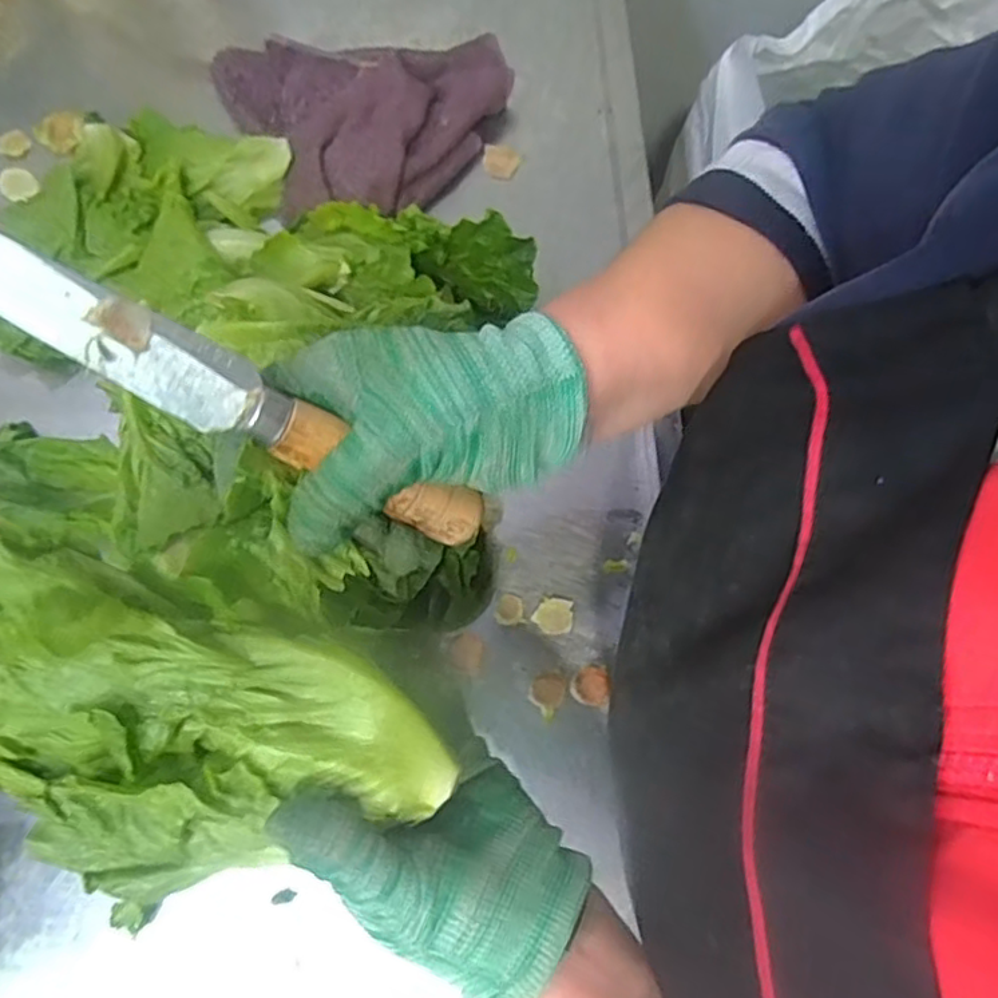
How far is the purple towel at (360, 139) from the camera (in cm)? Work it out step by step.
Endpoints: (211, 81), (514, 76)
True size ≈ 20.8 cm
Size in pixels = sqrt((514 - 211)^2 + (81 - 76)^2) = 303 px
Focal length ≈ 760 px
Distance = focal length * true size / size in pixels = 760 * 20.8 / 303 = 52.2 cm
